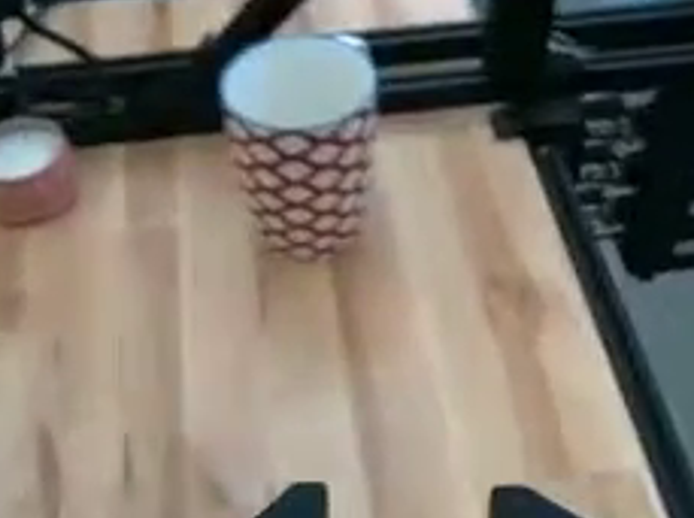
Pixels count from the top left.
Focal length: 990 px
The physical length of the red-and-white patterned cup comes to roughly 13 cm.
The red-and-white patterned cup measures 7 cm across.
